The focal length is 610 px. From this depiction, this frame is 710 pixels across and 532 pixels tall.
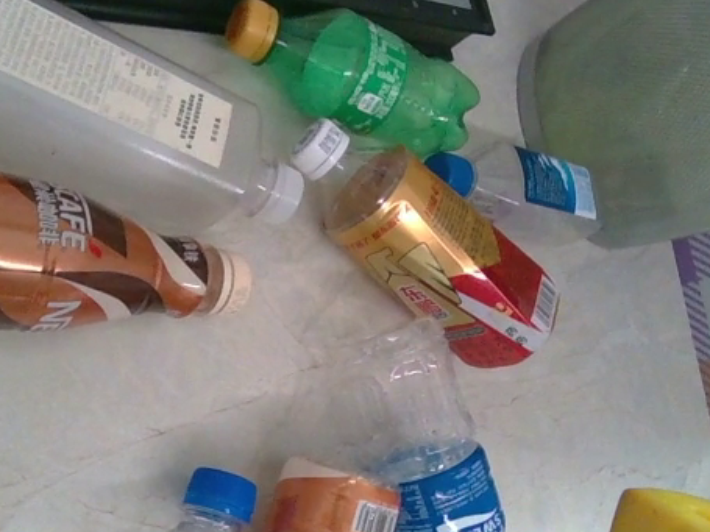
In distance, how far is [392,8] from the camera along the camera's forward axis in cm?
39.0

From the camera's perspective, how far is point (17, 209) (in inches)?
7.89

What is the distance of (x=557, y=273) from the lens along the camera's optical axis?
20.28 inches

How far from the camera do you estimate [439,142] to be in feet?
1.279

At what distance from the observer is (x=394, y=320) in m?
0.384

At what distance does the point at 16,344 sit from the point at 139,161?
0.092 meters

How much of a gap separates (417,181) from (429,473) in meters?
0.148

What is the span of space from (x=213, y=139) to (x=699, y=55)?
0.340 meters

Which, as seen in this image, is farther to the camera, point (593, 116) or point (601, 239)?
point (601, 239)

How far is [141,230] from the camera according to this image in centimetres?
24.8

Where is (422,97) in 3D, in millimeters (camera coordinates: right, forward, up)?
(38, 366, 98)

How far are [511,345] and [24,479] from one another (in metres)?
0.264

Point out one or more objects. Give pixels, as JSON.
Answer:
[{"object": "long clear bottle", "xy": [72, 63]}]

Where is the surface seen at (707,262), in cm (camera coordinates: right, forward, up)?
(39.0, 71.6, 0.3)

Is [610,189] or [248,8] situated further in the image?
[610,189]

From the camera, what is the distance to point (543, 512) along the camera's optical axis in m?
0.434

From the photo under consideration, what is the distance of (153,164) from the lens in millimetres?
247

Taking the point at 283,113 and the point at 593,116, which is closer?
the point at 283,113
